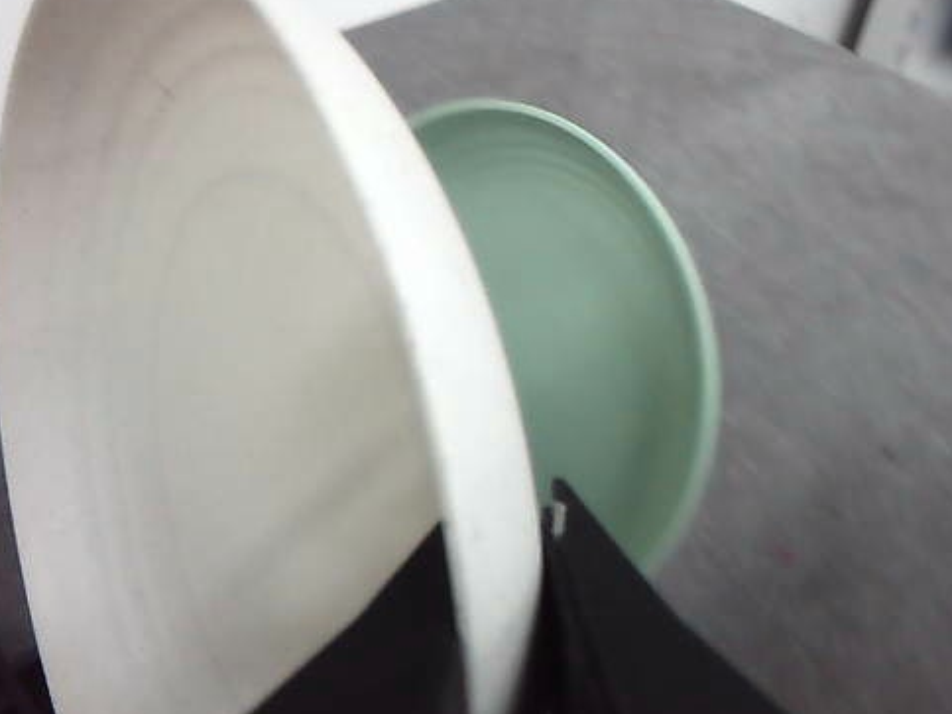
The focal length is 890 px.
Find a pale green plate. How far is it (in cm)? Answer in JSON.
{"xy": [583, 260], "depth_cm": 33.6}
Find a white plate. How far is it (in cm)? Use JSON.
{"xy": [256, 384], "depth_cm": 17.7}
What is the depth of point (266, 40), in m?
0.148
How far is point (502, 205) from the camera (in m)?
0.360
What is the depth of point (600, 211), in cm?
32.3
